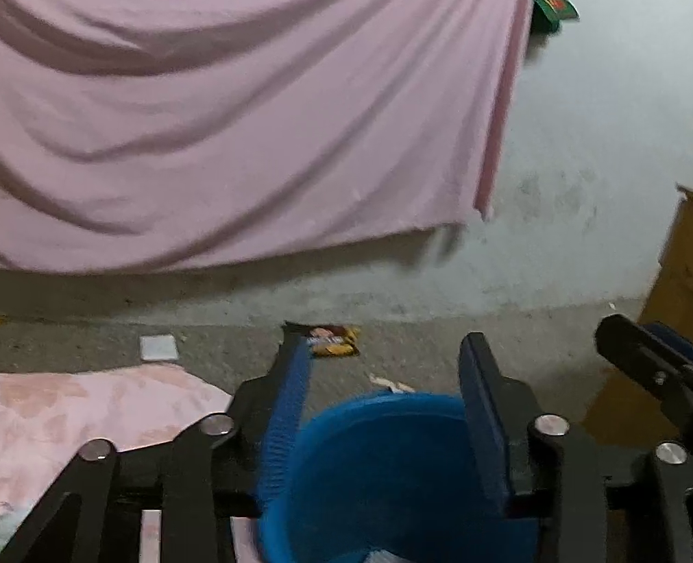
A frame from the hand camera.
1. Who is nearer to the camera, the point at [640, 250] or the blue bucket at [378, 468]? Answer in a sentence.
Of the blue bucket at [378, 468] and the point at [640, 250], the one nearer the lens is the blue bucket at [378, 468].
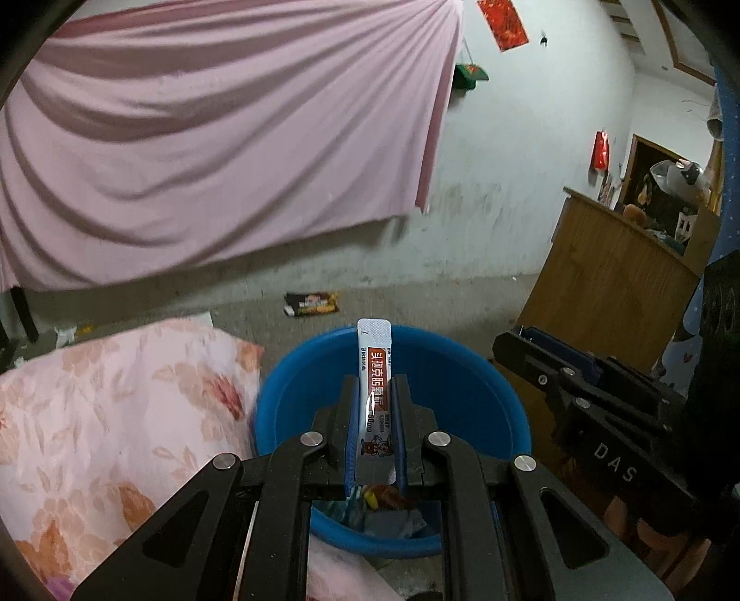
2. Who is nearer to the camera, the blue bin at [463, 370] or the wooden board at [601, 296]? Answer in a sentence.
Of the wooden board at [601, 296] and the blue bin at [463, 370], the one nearer the lens is the blue bin.
